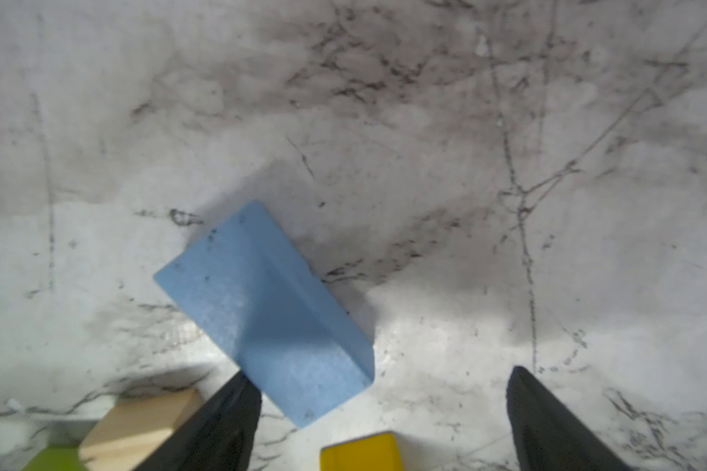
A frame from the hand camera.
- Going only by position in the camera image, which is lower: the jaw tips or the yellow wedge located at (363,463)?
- The yellow wedge located at (363,463)
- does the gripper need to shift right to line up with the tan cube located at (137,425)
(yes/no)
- No
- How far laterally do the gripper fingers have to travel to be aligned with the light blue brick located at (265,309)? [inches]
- 1.2 inches to the left
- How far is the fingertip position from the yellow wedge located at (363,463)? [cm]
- 3.9 centimeters
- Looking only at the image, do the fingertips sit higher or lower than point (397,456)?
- Higher
